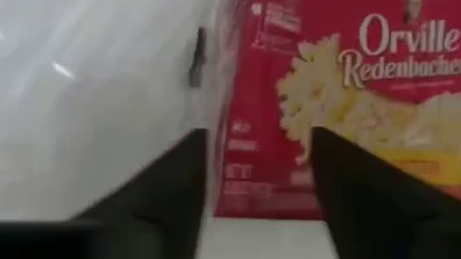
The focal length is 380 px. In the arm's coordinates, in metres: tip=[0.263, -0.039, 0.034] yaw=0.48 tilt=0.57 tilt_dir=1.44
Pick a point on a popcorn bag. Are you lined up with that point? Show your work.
Popcorn bag: pixel (384, 55)
Spot straight below the gripper: (236, 145)
Gap right in the picture: about 0.063 m
Gap up in the picture: about 0.035 m
Picture right, in the arm's axes = (cos(yaw), sin(yaw)) = (cos(0.48), sin(0.48)) = (0.887, 0.462)
Picture up, in the arm's axes = (-sin(yaw), cos(yaw)) = (-0.462, 0.887)
Move = gap right * picture right + gap up * picture up = 0.063 * (0.887, 0.462) + 0.035 * (-0.462, 0.887) = (0.040, 0.060) m
Target = tip + move = (0.263, -0.039) + (0.040, 0.060) = (0.303, 0.021) m
Distance to move = sqrt(0.040^2 + 0.060^2) = 0.072 m
Lined up (within 0.02 m)? 0.072 >= 0.02, so no
